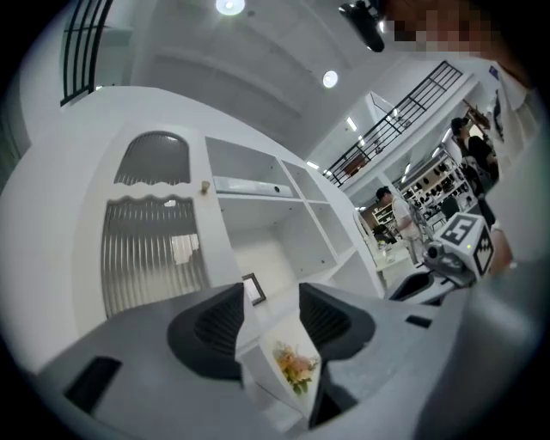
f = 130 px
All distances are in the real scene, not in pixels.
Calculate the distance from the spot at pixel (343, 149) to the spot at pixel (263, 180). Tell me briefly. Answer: 19.1 ft
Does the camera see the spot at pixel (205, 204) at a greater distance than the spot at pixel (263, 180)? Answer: no
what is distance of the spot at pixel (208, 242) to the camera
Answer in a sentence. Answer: I'd say 0.8 ft.
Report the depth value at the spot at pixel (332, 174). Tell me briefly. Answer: About 14.8 ft from the camera.
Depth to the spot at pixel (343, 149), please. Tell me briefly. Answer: 15.8 ft, roughly.
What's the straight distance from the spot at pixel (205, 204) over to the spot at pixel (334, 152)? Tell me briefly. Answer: About 20.7 ft, straight-line.
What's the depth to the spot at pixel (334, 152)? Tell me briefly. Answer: Depth: 16.6 ft.
